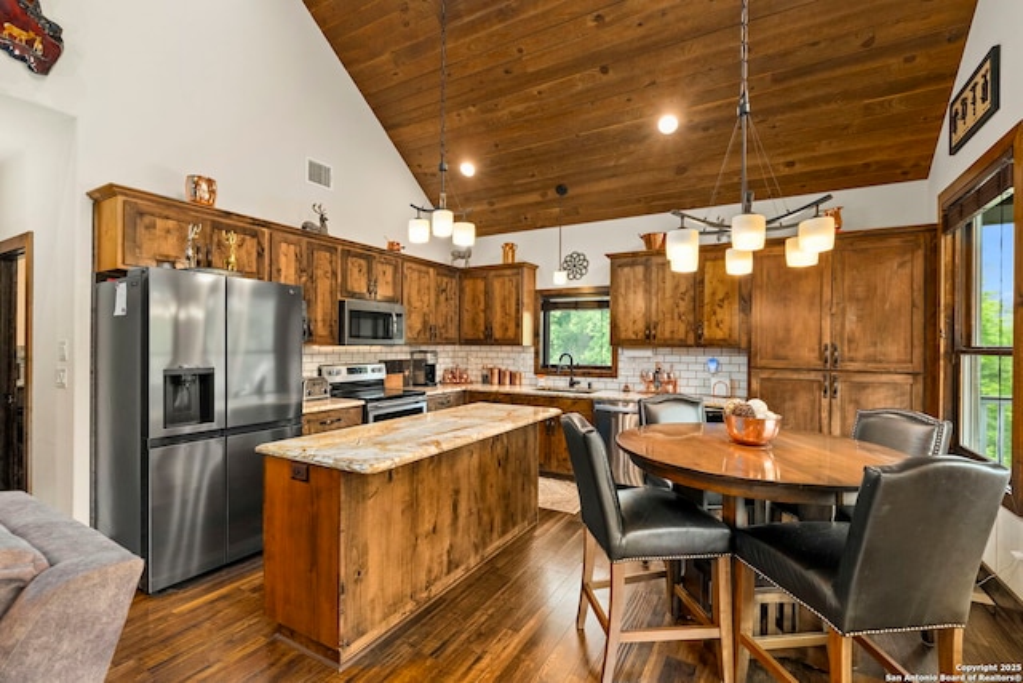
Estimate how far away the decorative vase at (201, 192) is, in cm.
345.9
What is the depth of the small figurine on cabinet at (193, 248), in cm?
334.0
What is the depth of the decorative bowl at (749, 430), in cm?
246.9
